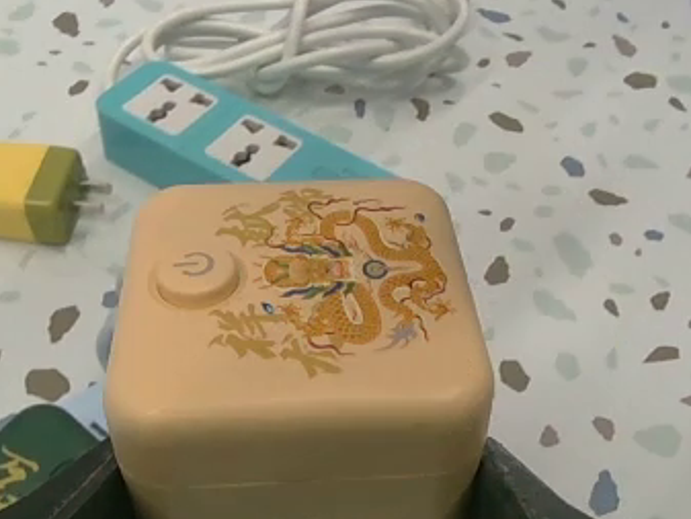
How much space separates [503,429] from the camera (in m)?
0.32

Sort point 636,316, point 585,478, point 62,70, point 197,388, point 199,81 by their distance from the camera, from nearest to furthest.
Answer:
point 197,388 < point 585,478 < point 636,316 < point 199,81 < point 62,70

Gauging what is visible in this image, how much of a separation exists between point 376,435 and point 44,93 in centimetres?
37.9

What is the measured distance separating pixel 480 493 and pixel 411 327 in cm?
2.8

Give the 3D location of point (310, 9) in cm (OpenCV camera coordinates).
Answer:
(-1.8, -12.9, 42.6)

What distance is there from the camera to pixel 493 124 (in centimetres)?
44.4

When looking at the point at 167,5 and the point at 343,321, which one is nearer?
the point at 343,321

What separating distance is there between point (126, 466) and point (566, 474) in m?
0.23

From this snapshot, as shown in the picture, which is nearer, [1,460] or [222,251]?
[222,251]

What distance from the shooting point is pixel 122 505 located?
119 millimetres

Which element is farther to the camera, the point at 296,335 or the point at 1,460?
the point at 1,460

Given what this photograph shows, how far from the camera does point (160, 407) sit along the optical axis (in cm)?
10.7

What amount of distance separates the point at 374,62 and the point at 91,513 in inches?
13.69

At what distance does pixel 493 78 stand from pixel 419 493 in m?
0.39

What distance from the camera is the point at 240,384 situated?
11.0 cm

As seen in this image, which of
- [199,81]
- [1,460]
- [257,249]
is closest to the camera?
[257,249]

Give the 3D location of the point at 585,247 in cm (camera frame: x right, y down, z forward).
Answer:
(11.6, -0.5, 38.8)

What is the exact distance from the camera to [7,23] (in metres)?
0.47

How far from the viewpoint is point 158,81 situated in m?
0.40

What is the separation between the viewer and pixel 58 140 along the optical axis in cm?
41.0

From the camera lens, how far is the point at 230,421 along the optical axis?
4.23 inches

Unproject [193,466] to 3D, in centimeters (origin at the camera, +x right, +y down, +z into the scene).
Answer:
(-2.1, 2.9, 11.1)

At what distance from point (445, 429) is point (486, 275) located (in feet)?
0.87
